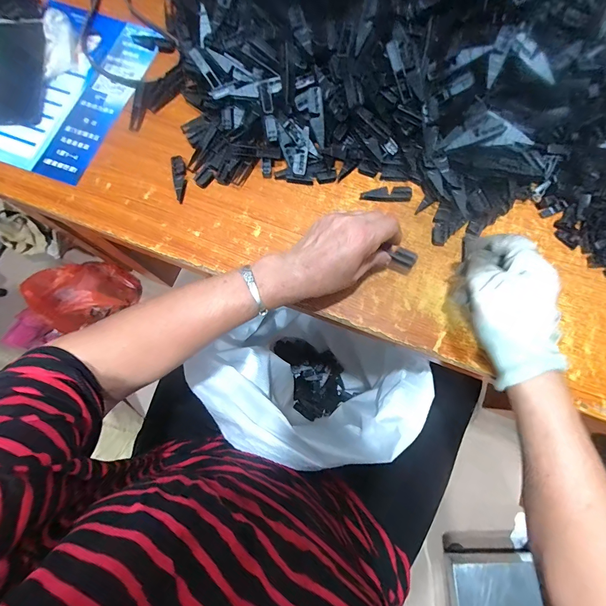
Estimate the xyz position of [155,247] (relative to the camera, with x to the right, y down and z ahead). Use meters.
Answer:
(-0.188, -0.071, 0.420)

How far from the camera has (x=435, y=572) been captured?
0.828 m

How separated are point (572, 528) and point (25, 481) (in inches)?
14.32

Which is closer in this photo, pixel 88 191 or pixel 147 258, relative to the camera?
pixel 88 191

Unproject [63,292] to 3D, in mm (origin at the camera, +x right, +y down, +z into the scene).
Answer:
(-658, -29, 905)

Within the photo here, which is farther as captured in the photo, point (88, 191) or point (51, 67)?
point (51, 67)

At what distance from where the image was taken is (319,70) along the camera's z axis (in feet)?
1.244

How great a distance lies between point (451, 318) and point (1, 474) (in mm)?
409

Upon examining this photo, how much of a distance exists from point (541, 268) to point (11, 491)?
0.411 m

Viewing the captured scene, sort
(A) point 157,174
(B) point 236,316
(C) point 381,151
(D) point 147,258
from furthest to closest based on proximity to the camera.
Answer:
(D) point 147,258 > (A) point 157,174 > (C) point 381,151 > (B) point 236,316

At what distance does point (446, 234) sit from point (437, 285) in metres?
0.065

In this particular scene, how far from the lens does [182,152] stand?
458mm

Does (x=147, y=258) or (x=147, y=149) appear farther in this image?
(x=147, y=258)

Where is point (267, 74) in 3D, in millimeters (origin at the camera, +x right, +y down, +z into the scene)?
(-45, -290, 417)

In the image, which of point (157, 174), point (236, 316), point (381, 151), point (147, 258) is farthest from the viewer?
point (147, 258)

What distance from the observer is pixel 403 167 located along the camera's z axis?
1.403ft

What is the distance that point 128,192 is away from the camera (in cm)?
44.0

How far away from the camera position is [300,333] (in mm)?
817

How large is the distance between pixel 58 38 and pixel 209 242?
16.28 inches

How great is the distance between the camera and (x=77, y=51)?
19.56 inches

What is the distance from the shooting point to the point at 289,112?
425 millimetres

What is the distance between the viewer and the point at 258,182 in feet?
1.447

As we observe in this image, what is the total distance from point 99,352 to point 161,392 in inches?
10.00
